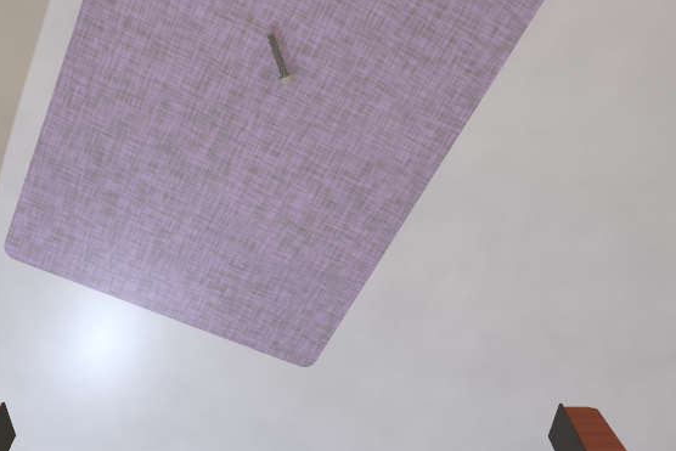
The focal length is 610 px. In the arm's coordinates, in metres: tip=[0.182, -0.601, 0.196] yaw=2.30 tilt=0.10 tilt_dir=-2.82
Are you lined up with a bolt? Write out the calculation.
Bolt: at (280, 62)
Where the gripper would land: (266, 92)
Offset right in the image: about 0.008 m
Offset up in the image: about 0.020 m
Image right, in the arm's axes = (cos(yaw), sin(yaw)) = (cos(2.30), sin(2.30)) = (-0.666, 0.746)
Image up, in the arm's axes = (-sin(yaw), cos(yaw)) = (-0.746, -0.666)
Move = offset right * image right + offset up * image up = 0.008 * (-0.666, 0.746) + 0.020 * (-0.746, -0.666) = (-0.020, -0.007) m
New position = tip + move = (0.182, -0.601) + (-0.020, -0.007) = (0.162, -0.608) m
Length of the move = sqrt((-0.020)^2 + (-0.007)^2) = 0.021 m
Lined up (within 0.02 m)? 0.021 >= 0.02, so no
